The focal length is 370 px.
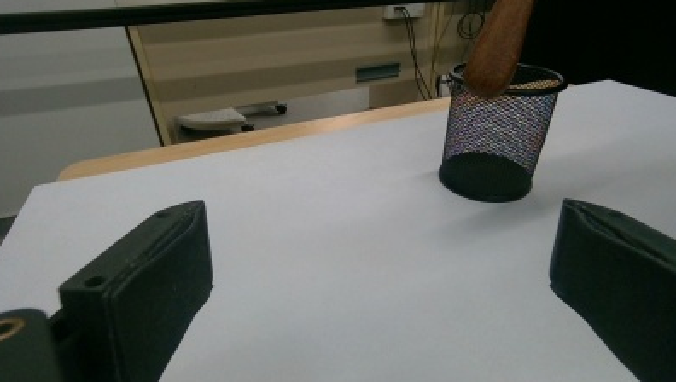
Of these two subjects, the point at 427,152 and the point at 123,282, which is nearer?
the point at 123,282

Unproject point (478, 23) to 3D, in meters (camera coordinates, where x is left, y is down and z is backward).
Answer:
(-0.621, -0.741, -1.624)

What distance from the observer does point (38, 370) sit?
0.048m

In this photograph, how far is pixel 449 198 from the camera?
321mm

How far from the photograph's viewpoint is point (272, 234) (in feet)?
0.941

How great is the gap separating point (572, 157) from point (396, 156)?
18.1 cm

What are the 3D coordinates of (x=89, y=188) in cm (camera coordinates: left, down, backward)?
(23.6, -0.2, -35.2)

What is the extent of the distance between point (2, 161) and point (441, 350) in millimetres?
1504

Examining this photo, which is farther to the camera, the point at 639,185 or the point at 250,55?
the point at 250,55

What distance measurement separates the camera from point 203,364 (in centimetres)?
19.4

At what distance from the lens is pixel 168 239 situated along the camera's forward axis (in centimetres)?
7.5

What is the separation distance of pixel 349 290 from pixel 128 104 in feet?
4.276

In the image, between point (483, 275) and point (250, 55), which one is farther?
point (250, 55)

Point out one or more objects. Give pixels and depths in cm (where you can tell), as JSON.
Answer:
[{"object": "mesh cup", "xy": [497, 132]}, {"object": "handle", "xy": [501, 40], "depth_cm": 23.2}]

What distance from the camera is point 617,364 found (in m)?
0.187

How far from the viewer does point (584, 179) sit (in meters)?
0.342

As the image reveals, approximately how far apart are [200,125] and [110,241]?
173.1 centimetres

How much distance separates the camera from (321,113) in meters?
2.182
